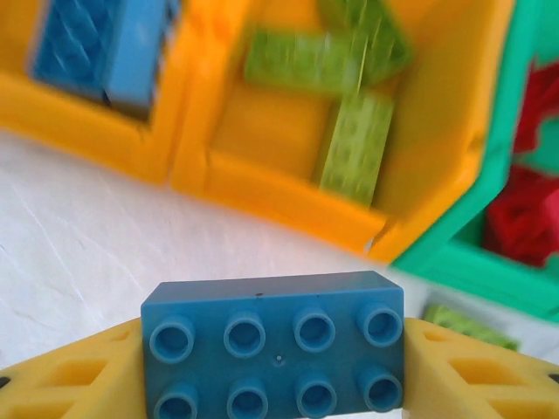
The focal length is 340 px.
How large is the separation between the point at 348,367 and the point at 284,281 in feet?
0.082

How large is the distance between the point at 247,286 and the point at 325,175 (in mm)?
115

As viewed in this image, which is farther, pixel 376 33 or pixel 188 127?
pixel 376 33

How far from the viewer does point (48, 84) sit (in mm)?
153

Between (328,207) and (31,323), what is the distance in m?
0.158

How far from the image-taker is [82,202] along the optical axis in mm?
180

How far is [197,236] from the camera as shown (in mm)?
191

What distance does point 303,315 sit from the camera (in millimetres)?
75

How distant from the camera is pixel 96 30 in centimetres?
16.1

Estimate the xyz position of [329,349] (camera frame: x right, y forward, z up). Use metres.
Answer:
(0.013, 0.078, -0.032)

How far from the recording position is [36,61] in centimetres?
15.4

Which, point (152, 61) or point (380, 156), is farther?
point (380, 156)

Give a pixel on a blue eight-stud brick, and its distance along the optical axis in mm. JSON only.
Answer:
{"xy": [272, 335], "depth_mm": 76}

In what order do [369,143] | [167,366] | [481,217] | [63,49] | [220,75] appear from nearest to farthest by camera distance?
[167,366], [220,75], [63,49], [369,143], [481,217]

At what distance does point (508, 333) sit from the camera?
0.753 feet

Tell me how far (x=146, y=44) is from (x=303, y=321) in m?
0.149

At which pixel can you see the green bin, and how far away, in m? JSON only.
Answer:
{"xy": [454, 257], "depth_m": 0.172}

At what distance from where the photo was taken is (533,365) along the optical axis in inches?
2.60

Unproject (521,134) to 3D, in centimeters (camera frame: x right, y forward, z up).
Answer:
(15.9, 21.8, 4.9)
